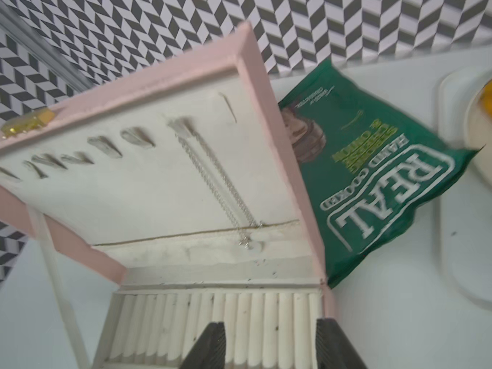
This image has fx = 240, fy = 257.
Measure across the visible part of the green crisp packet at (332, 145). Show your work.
Physical size: about 25.2 cm
Edges: (284, 96), (410, 226)
Size in pixels = sqrt((410 - 284)^2 + (226 - 96)^2) = 181 px
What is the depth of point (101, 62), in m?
0.53
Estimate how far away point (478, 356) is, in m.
0.20
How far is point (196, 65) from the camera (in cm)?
9.8
